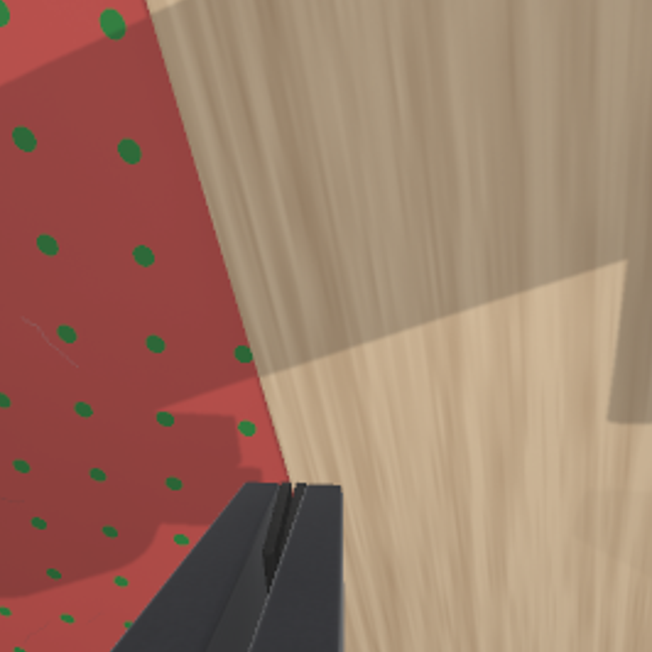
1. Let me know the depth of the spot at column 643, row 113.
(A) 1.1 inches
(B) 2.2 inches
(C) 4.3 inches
C
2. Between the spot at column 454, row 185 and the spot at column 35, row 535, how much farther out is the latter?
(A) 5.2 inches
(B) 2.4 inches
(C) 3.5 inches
B
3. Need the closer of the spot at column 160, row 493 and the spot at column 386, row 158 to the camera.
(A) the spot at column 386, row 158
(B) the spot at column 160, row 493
A
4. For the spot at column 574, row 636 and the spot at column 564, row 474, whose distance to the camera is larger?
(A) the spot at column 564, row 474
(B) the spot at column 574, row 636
B
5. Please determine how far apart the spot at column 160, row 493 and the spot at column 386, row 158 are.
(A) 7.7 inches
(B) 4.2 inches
B
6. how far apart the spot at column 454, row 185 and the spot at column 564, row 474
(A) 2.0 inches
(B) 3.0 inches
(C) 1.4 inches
B
